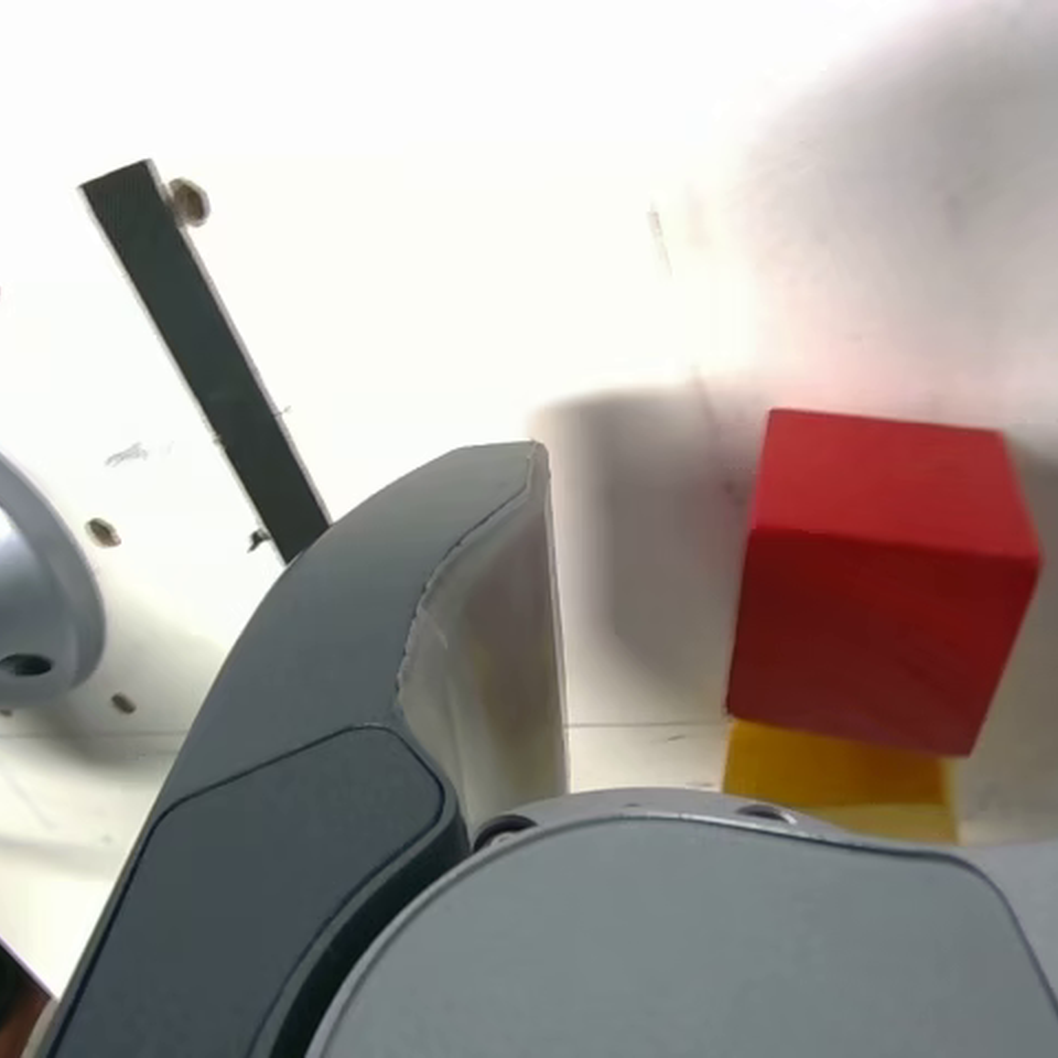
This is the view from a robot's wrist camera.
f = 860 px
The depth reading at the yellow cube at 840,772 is 5.8 inches.
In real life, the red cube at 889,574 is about 2.1 inches long.
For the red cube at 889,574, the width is 1.5 inches.
